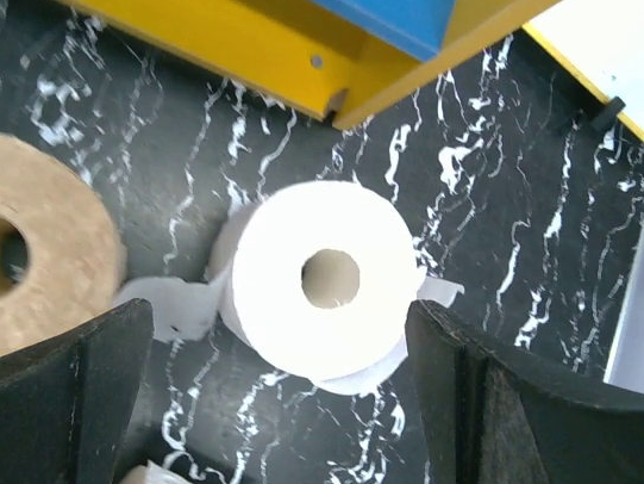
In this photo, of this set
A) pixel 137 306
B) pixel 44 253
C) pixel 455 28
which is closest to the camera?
pixel 137 306

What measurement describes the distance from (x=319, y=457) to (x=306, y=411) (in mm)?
38

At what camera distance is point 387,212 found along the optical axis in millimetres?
270

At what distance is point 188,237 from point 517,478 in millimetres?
283

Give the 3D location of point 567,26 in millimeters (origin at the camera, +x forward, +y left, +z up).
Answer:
(403, -206, 181)

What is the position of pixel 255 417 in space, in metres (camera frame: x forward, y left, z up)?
(0.342, 0.050, -0.130)

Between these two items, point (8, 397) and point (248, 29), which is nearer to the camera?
point (8, 397)

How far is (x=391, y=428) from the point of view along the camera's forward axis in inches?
15.03

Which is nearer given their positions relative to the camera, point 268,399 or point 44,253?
point 44,253

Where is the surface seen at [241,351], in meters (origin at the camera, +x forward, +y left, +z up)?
(0.339, 0.059, -0.080)

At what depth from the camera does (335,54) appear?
0.35 m

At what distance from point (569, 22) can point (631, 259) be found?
0.24 meters

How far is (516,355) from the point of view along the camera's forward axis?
0.10 meters

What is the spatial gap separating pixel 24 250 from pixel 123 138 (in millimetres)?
96

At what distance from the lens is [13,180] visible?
0.654ft

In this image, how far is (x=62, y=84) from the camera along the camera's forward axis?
0.30m

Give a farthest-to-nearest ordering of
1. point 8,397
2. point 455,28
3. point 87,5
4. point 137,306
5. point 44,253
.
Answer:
point 87,5 > point 455,28 > point 44,253 > point 137,306 > point 8,397

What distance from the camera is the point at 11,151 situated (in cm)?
19.9

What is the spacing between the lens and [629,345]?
480 mm

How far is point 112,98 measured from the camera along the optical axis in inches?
12.25

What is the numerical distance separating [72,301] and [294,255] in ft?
0.36

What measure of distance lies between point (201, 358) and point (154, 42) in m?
0.22

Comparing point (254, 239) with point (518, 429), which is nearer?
point (518, 429)
